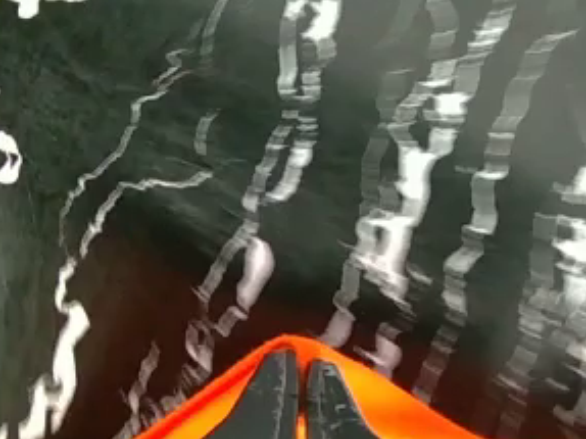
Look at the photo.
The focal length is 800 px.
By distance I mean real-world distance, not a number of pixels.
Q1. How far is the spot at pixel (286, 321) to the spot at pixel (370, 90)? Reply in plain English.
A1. Around 9.8 centimeters, point to point.

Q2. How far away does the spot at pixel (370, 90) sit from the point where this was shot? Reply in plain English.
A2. Close to 32.4 centimeters.

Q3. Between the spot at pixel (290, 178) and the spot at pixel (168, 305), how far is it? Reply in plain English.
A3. Just about 6.8 centimeters.

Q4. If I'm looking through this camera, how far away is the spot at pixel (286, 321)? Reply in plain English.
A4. Somewhere near 31.7 centimeters.

